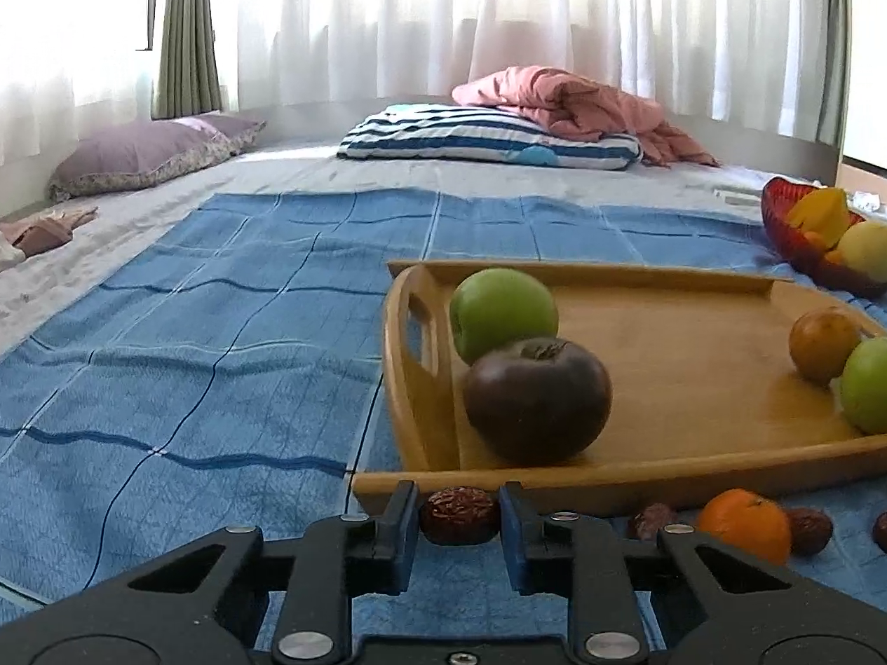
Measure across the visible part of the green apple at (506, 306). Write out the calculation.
Real size ~ 5.6 cm
Edge pixels: (451, 325), (550, 292)
Size in the image = sqrt((550 - 451)**2 + (325 - 292)**2) = 104 px
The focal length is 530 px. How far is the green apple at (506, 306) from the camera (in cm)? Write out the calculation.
Distance = focal length * real size / size in the image = 530 * 5.6 / 104 = 28.5 cm
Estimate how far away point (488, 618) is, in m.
0.162
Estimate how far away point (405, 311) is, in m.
0.298
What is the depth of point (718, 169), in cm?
136.5
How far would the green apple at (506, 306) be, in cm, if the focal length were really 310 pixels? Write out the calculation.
Distance = focal length * real size / size in the image = 310 * 5.6 / 104 = 16.7 cm
